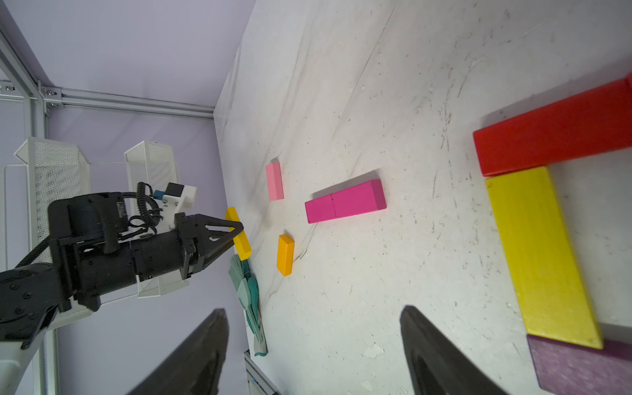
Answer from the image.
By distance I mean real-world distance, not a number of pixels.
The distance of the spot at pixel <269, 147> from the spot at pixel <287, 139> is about 65 mm.
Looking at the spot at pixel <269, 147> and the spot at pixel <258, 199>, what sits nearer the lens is the spot at pixel <269, 147>.
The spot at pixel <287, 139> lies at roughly 365 mm from the camera.
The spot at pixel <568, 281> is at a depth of 118 mm.
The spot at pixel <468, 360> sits 65 mm from the camera.
